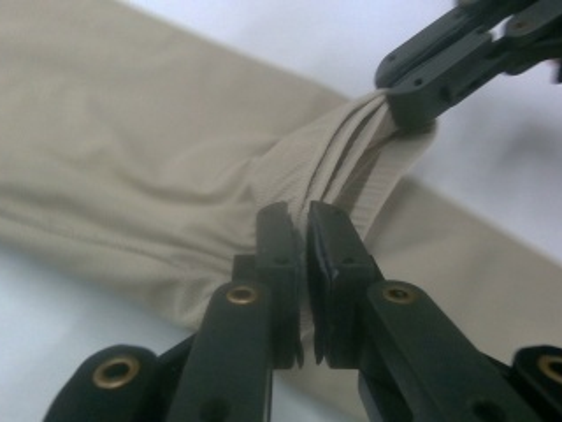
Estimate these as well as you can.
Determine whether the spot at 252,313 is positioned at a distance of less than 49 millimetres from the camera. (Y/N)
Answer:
N
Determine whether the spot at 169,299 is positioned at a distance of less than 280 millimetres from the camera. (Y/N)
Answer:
Y
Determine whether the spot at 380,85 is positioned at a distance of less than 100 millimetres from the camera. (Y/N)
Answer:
N
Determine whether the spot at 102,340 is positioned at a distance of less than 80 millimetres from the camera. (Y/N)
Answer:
N
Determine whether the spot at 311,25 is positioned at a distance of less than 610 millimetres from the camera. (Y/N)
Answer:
Y
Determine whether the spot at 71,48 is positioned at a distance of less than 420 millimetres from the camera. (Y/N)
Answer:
Y
